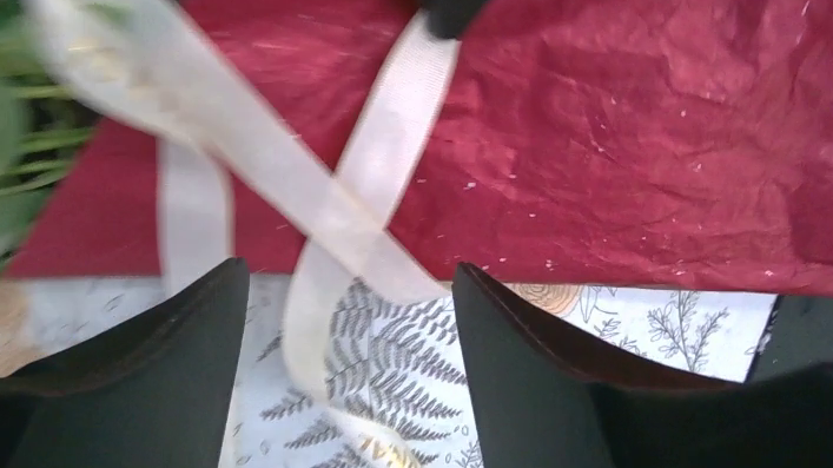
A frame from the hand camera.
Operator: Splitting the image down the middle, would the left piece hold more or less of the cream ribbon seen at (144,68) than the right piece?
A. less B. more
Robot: B
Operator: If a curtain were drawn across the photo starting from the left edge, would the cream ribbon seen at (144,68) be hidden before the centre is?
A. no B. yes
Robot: B
